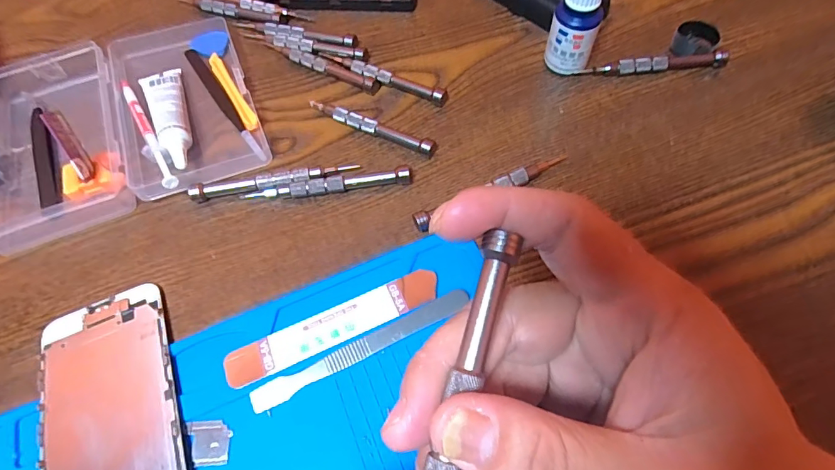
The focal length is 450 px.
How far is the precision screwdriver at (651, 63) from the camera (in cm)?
31.7
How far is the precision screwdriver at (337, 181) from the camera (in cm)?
28.2
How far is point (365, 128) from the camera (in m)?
0.297
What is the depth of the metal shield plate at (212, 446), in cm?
21.7
